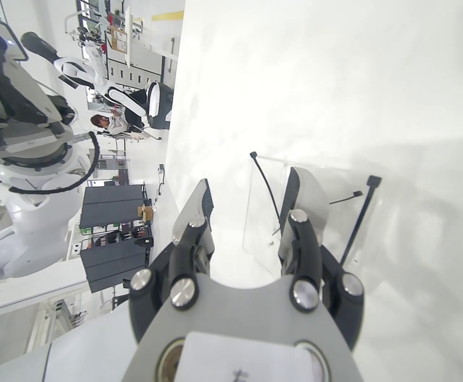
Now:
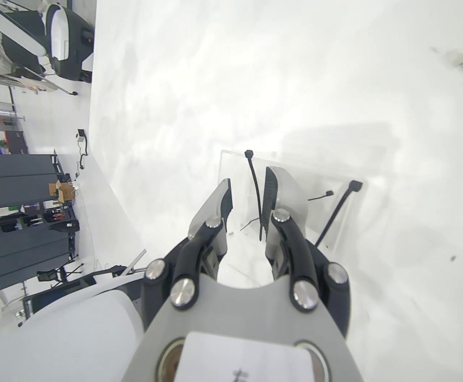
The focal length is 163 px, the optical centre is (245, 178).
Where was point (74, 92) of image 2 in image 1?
[159, 138]
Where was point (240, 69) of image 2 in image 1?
[276, 90]
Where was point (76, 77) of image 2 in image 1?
[161, 127]
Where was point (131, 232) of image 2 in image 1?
hidden
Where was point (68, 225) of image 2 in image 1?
[146, 241]
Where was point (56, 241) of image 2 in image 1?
[138, 254]
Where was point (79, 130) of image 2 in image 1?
[160, 165]
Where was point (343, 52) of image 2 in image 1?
[376, 50]
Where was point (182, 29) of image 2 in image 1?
[231, 73]
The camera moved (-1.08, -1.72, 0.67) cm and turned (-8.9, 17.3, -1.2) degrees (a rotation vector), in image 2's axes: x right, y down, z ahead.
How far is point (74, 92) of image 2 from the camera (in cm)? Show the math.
In image 1: (159, 138)
Lens distortion: small
Corrected for the turn = (159, 138) rotated by (8.9, -17.3, 1.2) degrees = (74, 92)
Disparity in x = 74 - 74 = 0 px, too small to triangulate
Depth by eye: about 264.5 cm
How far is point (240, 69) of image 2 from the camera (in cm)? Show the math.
In image 1: (276, 90)
Lens distortion: small
Corrected for the turn = (276, 90) rotated by (8.9, -17.3, 1.2) degrees = (229, 56)
Disparity in y = 56 - 69 = -13 px
Pixels from centre = 56 - 178 = -122 px
Depth = (focal length * move down - pixels from centre * move ahead) / disparity = (163 * (-1.72) - (-122) * 0.67) / (-13) = (-280.36 - (-81.74)) / (-13) = -198.62 / (-13) = 15.3 cm
